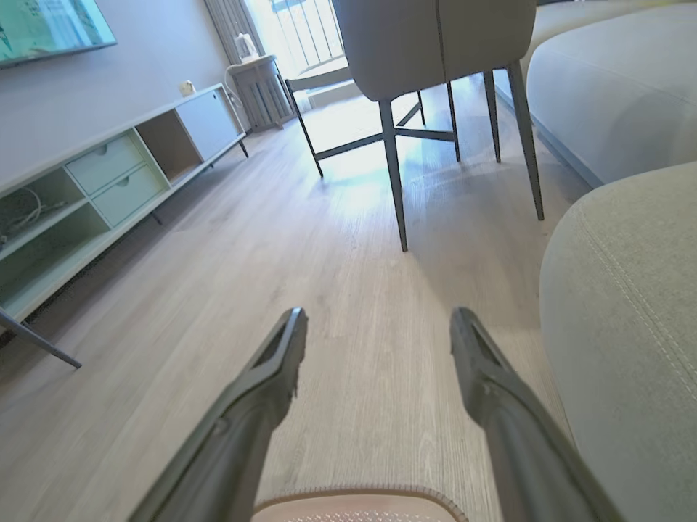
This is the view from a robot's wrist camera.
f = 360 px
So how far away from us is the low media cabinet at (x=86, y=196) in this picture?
155 centimeters
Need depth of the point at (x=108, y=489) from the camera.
74 centimeters
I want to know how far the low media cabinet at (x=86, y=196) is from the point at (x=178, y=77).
174 centimeters
